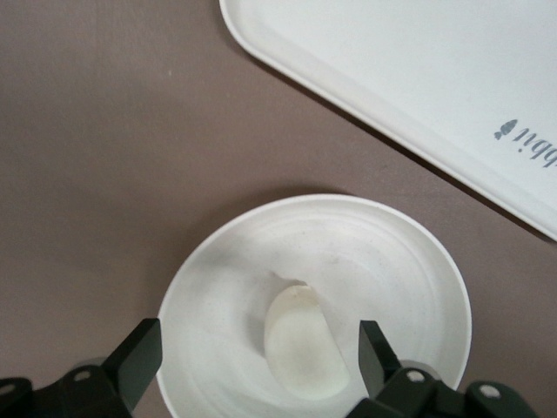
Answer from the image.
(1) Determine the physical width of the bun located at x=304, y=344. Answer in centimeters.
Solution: 4 centimeters
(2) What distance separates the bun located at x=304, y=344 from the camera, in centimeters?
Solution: 17 centimeters
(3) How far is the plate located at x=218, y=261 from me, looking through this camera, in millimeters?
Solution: 196 millimeters
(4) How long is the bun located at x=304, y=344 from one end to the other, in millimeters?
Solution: 59 millimeters
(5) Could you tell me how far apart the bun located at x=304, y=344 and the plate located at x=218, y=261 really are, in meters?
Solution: 0.07 meters
